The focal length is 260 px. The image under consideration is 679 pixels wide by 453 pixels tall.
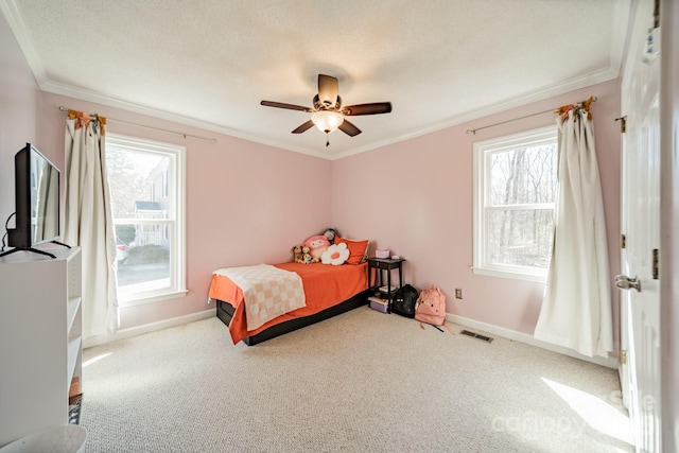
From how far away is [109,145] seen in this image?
2.71 m

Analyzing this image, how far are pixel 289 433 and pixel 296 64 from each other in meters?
2.52

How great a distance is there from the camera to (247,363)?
2256 mm

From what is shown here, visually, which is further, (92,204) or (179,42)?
(92,204)

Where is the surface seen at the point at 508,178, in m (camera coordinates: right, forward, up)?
(1.83, 2.81, 0.52)

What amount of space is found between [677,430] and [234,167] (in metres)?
3.89

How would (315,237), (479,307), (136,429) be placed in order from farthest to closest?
1. (315,237)
2. (479,307)
3. (136,429)

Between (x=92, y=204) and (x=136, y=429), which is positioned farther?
(x=92, y=204)

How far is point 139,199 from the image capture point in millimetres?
2916

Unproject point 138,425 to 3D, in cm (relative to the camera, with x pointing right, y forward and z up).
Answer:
(-122, 157, -121)

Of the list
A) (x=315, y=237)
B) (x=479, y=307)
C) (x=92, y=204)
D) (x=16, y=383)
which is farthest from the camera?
(x=315, y=237)

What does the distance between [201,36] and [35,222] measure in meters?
1.46

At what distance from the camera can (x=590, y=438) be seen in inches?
58.2

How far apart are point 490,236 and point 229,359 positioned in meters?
2.95

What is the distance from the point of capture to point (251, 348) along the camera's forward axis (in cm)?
251

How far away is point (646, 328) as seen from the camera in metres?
1.00

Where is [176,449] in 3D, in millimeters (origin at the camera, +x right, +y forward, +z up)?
(-886, 1411, -1213)

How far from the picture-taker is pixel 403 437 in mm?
1488

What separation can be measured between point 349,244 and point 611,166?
9.34 ft

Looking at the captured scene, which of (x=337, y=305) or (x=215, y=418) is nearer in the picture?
(x=215, y=418)

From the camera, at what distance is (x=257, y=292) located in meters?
2.57

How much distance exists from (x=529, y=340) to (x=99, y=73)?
459 cm

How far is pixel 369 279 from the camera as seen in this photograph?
12.6ft
